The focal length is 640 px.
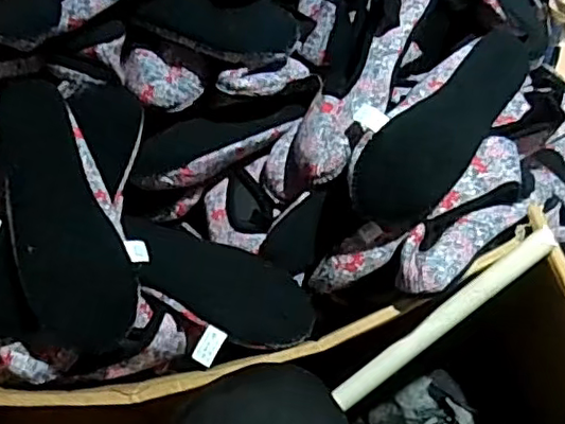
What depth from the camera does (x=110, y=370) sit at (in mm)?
651

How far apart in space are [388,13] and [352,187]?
21.4cm

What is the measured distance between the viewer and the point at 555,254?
0.609 m

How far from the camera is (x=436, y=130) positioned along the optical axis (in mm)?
631

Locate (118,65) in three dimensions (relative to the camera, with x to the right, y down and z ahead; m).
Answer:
(-0.185, -0.167, 0.755)

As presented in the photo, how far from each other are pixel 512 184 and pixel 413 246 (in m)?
0.127

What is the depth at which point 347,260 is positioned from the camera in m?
0.652

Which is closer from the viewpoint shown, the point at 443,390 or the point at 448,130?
the point at 448,130

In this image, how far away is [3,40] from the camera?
0.687 meters

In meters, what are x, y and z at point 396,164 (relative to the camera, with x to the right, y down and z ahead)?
(0.114, -0.047, 0.626)

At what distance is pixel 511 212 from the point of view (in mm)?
641

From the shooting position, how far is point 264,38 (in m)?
0.683

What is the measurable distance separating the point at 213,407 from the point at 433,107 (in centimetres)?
35.6

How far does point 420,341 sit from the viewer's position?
0.635m

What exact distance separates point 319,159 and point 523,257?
22.9 centimetres

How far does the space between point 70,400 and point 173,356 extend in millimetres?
100

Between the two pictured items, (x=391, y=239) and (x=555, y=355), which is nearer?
(x=391, y=239)

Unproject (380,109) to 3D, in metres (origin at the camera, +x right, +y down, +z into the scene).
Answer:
(0.101, -0.106, 0.651)

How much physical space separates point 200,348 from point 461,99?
35.8 centimetres

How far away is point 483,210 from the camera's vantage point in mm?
638

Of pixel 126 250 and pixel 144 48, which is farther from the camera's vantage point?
pixel 144 48
